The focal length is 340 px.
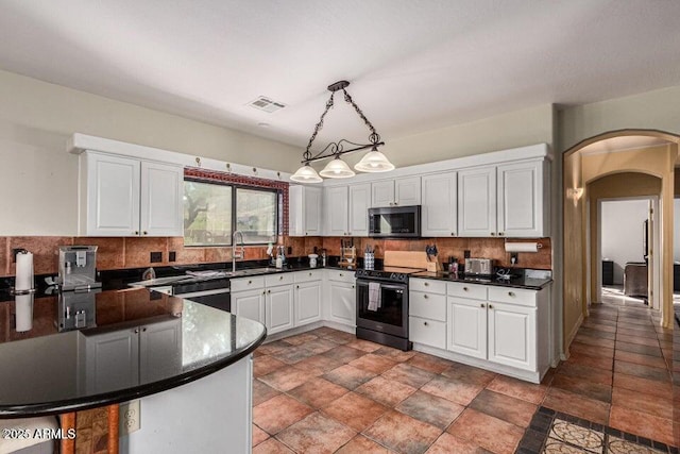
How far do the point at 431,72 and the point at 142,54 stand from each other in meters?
2.23

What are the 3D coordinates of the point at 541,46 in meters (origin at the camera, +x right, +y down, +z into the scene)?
(1.41, -1.27, 2.38)

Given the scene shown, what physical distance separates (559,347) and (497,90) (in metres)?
2.76

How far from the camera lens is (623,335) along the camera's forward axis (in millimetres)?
4543

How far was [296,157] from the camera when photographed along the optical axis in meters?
5.25

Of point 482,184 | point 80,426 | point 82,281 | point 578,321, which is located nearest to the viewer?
point 80,426

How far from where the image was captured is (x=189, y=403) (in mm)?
1223

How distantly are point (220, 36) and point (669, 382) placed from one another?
4.78 meters

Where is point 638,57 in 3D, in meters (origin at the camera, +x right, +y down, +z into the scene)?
(2.24, -1.27, 2.55)

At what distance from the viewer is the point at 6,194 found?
9.20ft

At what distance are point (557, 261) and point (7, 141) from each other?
5.21 meters

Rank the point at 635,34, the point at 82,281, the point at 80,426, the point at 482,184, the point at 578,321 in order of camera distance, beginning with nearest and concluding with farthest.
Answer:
the point at 80,426, the point at 635,34, the point at 82,281, the point at 482,184, the point at 578,321

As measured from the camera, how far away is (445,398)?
9.19 ft

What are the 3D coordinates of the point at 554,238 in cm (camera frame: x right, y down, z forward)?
(223, 12, 354)

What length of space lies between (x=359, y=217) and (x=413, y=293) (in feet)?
4.46

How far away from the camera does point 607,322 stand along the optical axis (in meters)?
5.20

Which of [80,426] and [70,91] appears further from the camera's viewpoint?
[70,91]

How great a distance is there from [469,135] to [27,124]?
4366mm

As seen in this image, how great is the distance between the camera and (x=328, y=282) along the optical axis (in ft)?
15.7

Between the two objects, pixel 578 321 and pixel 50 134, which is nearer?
pixel 50 134

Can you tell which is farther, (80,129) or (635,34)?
(80,129)

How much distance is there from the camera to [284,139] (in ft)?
15.8

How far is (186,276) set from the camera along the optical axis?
3.65 m
